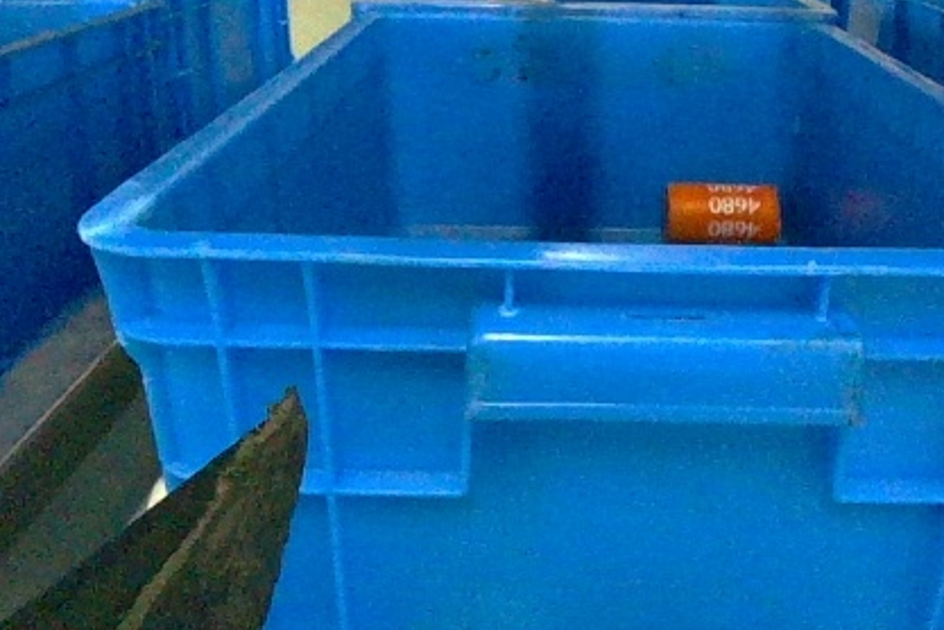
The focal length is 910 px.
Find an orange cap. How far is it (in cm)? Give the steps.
Position in the image: (702, 211)
Opposite edges: (666, 214), (779, 214)
Span in the image = 779 − 666 = 113 px
Physical span ≈ 7.8 cm
Depth = focal length × physical span / span in the image = 910 × 7.8 / 113 = 62.8 cm
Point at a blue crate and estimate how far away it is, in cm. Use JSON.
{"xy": [938, 16], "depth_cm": 71.0}
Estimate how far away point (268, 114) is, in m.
0.377
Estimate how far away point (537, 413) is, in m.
0.239
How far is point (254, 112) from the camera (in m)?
0.367
